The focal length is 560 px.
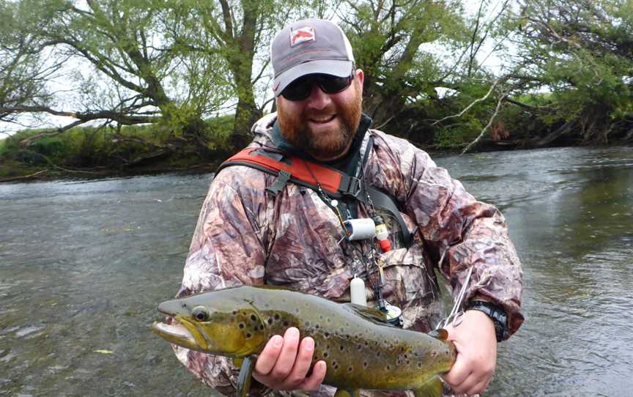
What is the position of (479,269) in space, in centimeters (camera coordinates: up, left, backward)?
(-32, -75, -256)

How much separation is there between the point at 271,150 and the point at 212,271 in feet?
2.31

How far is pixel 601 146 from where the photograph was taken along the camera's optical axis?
1777cm

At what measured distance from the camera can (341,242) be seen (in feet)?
8.68

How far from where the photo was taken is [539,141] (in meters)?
20.5

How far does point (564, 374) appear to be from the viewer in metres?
3.74

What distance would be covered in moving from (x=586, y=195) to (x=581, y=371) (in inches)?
260

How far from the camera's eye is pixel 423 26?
23.9 metres

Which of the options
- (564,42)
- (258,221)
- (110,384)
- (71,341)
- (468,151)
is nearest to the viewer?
(258,221)

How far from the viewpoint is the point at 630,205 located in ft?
27.6

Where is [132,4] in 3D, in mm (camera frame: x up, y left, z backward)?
(7661, 7228, -21953)

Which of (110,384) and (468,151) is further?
(468,151)

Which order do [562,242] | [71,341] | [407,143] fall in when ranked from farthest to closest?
[562,242] → [71,341] → [407,143]

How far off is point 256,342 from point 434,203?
4.18 ft

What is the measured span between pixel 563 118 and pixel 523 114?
158cm

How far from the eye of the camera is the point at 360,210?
2.77m

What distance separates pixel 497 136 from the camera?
2106 cm

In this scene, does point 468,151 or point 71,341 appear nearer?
point 71,341

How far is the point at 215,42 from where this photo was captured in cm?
2461

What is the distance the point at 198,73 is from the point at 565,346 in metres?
19.8

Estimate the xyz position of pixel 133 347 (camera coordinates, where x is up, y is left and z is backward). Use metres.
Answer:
(-1.24, 1.53, -4.65)

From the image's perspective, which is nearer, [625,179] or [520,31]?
[625,179]

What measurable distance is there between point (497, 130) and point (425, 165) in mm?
19154
